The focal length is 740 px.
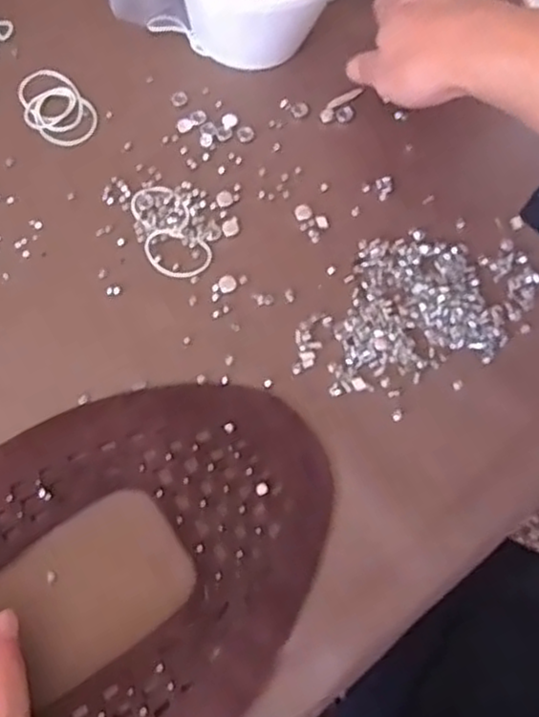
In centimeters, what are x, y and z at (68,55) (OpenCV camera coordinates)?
(-15.0, -22.6, 52.8)

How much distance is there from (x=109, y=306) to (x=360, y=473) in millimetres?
184

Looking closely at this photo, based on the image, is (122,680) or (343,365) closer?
(122,680)

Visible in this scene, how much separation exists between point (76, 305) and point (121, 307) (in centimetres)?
2.9

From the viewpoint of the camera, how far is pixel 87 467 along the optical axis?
1.359 feet

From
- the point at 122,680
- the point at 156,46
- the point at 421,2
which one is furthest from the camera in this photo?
the point at 156,46

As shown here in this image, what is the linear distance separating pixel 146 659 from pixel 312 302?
234mm

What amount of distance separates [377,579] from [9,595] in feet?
0.649

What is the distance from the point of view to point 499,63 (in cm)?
38.8

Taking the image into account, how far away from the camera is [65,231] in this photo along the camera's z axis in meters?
0.476

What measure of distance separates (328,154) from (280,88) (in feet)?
0.224

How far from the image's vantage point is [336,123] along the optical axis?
1.758ft

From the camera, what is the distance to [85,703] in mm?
362

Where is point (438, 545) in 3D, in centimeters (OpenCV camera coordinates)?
(9.0, 10.1, 41.5)

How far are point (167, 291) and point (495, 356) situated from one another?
0.210 meters

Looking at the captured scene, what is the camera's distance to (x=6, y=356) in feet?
1.434

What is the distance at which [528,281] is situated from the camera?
0.501m

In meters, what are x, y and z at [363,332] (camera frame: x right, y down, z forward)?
(0.058, -0.017, 0.472)

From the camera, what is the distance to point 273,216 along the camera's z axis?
50.0 centimetres

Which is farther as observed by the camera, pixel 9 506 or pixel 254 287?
pixel 254 287

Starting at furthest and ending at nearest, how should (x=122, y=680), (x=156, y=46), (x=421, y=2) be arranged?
1. (x=156, y=46)
2. (x=421, y=2)
3. (x=122, y=680)

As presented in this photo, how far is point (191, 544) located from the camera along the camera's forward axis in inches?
16.00
